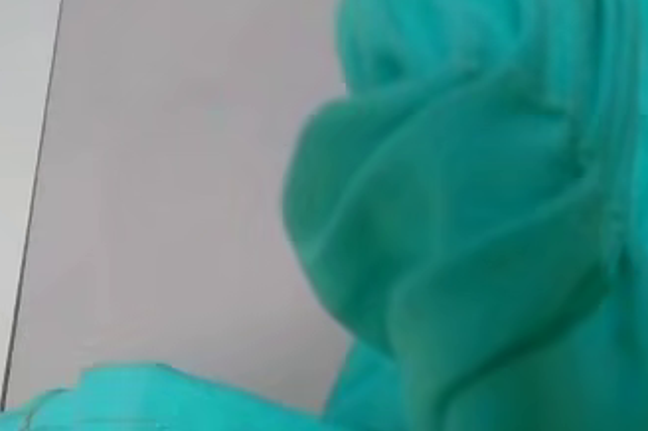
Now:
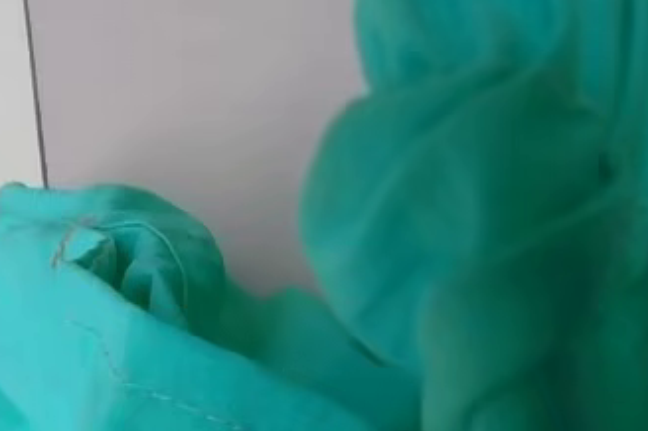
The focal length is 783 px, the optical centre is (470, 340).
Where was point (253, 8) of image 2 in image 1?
[233, 324]
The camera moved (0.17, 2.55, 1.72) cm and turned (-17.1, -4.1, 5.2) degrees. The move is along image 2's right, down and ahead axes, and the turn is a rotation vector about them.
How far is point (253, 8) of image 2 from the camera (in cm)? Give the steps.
In image 1: (233, 324)
Lens distortion: small
With the camera's turn undone = (233, 324) rotated by (17.1, 4.1, -5.2) degrees = (272, 105)
Parallax in y = 105 − 8 = 97 px
Pixels from centre = 105 − 340 = -235 px
Depth = (focal length × move down − pixels from centre × move ahead) ÷ parallax = (783 × 2.55 − (-235) × 1.72) ÷ 97 = (1996.65 − (-404.2)) ÷ 97 = 2400.85 ÷ 97 = 24.8 cm
